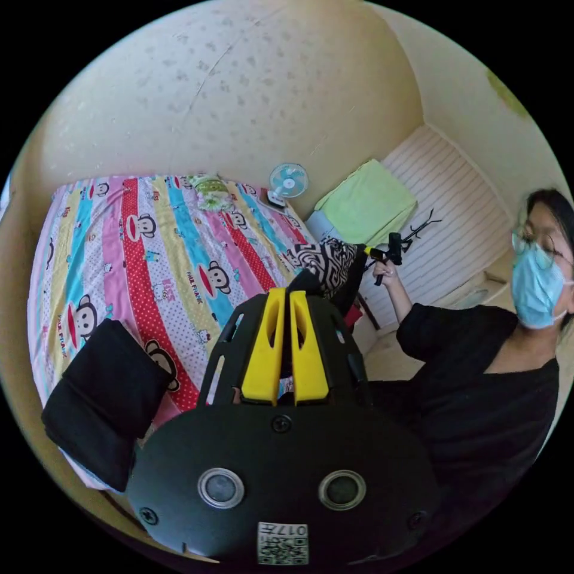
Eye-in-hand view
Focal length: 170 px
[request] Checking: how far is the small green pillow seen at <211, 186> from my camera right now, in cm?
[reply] The depth is 97.8 cm.
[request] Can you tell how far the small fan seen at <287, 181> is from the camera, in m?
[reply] Looks like 1.282 m.
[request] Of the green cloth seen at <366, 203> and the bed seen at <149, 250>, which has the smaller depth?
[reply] the bed
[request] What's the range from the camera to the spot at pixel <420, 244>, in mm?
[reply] I'd estimate 1766 mm.
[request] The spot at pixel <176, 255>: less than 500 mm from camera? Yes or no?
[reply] No
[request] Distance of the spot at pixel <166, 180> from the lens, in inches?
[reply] It's 32.2 in away.
